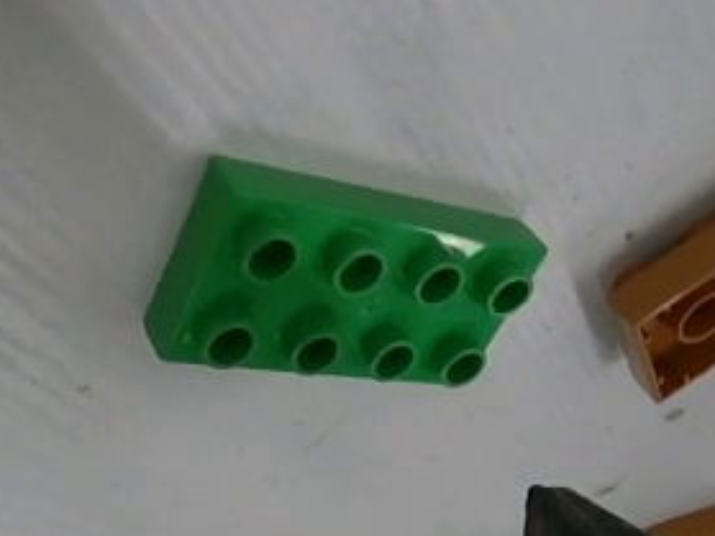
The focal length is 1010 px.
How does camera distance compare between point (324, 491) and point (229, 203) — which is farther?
point (324, 491)

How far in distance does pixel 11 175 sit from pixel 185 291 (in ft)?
0.10

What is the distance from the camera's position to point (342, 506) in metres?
0.21

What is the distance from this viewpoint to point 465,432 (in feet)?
0.71

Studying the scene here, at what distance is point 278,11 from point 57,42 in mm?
29

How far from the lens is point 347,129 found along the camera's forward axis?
154 mm

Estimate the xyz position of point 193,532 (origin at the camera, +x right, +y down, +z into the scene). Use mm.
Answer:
(-33, 53, 195)

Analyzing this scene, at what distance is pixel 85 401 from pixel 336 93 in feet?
0.21

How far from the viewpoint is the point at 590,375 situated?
0.22 m

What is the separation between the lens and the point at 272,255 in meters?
0.15

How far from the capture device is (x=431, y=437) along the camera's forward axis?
0.693 feet

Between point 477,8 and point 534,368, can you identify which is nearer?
point 477,8

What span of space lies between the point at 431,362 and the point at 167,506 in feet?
0.19

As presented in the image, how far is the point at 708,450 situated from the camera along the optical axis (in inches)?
10.64

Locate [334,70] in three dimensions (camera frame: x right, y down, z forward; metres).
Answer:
(-0.004, -0.027, 0.147)

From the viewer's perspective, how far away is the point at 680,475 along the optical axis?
27.2 centimetres

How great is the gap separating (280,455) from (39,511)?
0.154ft

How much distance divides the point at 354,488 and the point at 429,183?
74 mm

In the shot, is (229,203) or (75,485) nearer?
(229,203)

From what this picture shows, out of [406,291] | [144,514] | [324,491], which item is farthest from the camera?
[324,491]

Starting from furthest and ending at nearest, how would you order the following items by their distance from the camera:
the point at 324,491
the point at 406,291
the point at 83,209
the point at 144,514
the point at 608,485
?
the point at 608,485
the point at 324,491
the point at 144,514
the point at 406,291
the point at 83,209

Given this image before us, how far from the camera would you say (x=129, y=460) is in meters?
0.17

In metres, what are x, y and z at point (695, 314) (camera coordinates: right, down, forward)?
(0.069, 0.010, 0.213)
